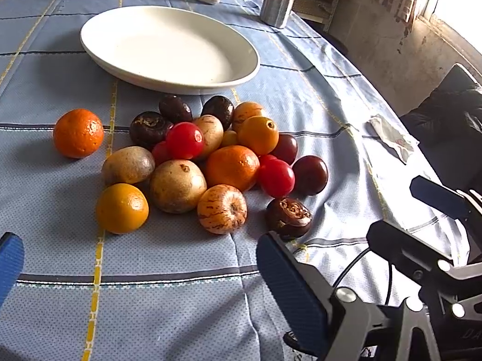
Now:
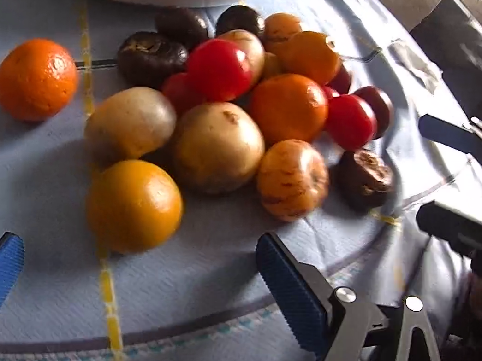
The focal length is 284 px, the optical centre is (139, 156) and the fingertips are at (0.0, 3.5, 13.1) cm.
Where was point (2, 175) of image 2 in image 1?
[48, 186]
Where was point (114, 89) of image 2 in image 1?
[123, 146]
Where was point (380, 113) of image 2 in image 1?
[318, 176]
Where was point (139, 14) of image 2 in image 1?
[151, 96]
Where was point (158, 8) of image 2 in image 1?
[164, 95]
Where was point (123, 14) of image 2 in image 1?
[140, 95]
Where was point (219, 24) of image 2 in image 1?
[204, 108]
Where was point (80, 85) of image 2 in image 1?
[104, 141]
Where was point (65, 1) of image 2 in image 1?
[104, 78]
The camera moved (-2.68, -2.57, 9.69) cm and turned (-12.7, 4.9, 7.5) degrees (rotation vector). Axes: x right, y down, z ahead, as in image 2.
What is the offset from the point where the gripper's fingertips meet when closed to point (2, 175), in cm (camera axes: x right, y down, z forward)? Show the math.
Match in image 1: (48, 186)
Lens distortion: significant, but it mostly cancels in the depth
Without the rotation = (48, 186) rotated by (12.7, -4.9, -7.5) degrees = (21, 137)
Disparity in y = 137 − 175 = -38 px
Pixels from centre = 137 − 156 = -19 px
Depth = (focal length × move down − pixels from centre × move ahead) ÷ disparity = (284 × (-2.57) − (-19) × 9.69) ÷ (-38) = (-729.88 − (-184.11)) ÷ (-38) = -545.77 ÷ (-38) = 14.4 cm
Right of the camera ≈ -7.6 cm
Down from the camera ≈ 1.1 cm
Offset = (right, down, depth) − fingertips = (-7.6, 1.1, 14.4) − (0.0, 3.5, 13.1) = (-7.6, -2.4, 1.3) cm
Between the fingers? no
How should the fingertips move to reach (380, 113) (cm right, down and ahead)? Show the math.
Match in image 1: (318, 176)
Lens distortion: too large to triangulate
Depth ≈ 14.5 cm
Right of the camera ≈ 17.0 cm
Down from the camera ≈ -3.0 cm
Offset = (right, down, depth) − fingertips = (17.0, -3.0, 14.5) − (0.0, 3.5, 13.1) = (17.0, -6.5, 1.4) cm
Between the fingers? no
